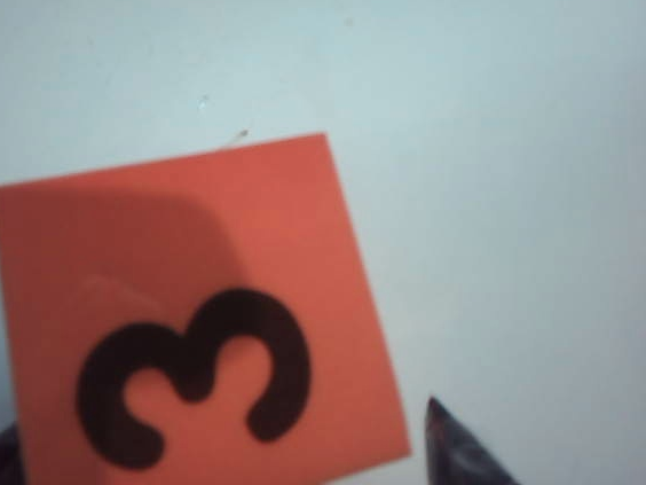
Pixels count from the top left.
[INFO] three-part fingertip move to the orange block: left: 0 in, up: 1 in, back: 0 in
